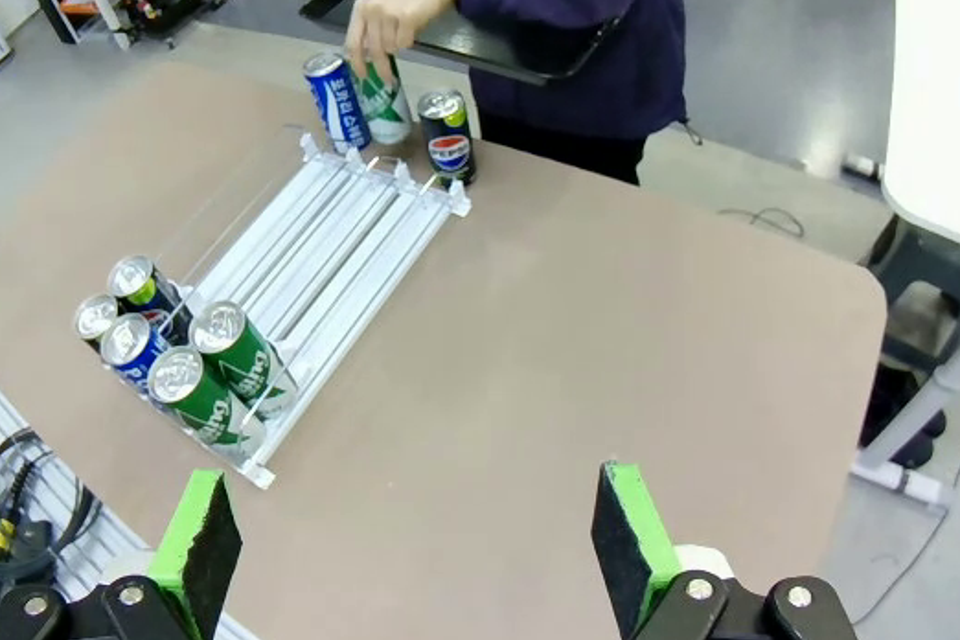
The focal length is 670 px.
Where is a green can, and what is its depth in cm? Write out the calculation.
Location: (234, 346)
Edge pixels: (220, 380), (267, 341)
Apparent size = √((267 − 220)² + (380 − 341)²) = 61 px
Physical size ≈ 5.3 cm
Distance from the camera = focal length × physical size ÷ apparent size = 670 × 5.3 ÷ 61 = 58.2 cm
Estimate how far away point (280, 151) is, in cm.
87.6
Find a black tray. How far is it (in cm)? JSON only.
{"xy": [532, 52], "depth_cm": 65.8}
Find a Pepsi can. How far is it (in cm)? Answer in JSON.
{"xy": [442, 107], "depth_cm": 69.2}
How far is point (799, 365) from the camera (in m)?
0.563
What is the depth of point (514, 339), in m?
0.642
